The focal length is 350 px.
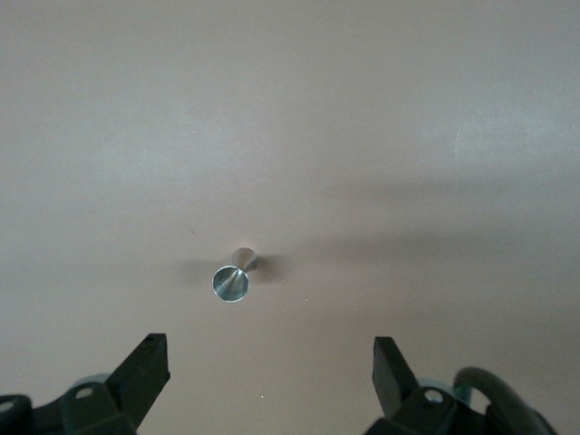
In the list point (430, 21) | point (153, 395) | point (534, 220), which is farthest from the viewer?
point (534, 220)

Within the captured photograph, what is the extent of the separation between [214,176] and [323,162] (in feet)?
0.558

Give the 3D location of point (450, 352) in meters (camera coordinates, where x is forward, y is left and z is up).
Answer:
(0.589, -0.267, -0.221)

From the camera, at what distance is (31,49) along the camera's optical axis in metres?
0.520

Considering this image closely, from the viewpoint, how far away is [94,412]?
0.096 meters

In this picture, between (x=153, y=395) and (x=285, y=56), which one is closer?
(x=153, y=395)

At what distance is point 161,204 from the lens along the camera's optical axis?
55.5cm

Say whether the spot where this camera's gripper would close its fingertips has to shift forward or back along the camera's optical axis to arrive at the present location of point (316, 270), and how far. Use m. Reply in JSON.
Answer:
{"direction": "forward", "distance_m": 0.405}

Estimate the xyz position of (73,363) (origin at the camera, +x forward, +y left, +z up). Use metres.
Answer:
(0.601, 0.378, -0.246)

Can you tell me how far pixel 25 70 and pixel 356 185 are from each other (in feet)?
1.739

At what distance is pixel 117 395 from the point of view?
0.114m

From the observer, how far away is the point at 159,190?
0.551 m

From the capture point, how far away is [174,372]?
1.972ft

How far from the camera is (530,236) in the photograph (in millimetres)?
556

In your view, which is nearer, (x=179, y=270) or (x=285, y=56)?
(x=285, y=56)

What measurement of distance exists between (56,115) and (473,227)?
672 millimetres

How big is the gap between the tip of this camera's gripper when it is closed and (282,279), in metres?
0.409

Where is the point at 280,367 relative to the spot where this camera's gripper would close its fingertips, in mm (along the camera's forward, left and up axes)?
(433, 11, -187)

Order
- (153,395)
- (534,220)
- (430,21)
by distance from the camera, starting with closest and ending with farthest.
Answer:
(153,395), (430,21), (534,220)

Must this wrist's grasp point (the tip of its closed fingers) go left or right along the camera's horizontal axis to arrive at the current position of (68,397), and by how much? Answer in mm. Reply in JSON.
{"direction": "left", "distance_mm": 56}

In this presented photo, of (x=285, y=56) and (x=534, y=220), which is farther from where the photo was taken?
(x=534, y=220)

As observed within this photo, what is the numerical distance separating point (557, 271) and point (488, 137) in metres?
0.250

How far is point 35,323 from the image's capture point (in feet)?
1.936

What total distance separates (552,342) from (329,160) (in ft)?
1.584

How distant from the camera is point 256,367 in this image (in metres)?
0.597

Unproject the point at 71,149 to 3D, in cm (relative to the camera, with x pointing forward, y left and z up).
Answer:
(54.3, 34.5, 11.3)

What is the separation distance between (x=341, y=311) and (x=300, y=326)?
2.86 inches
